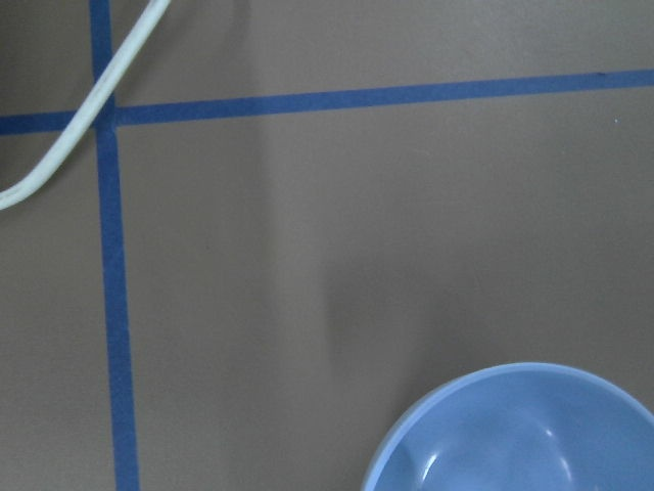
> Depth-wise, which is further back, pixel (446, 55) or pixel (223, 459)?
Pixel (446, 55).
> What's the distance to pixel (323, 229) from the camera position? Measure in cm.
23.6 cm.
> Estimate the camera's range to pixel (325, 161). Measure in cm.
24.1 cm.
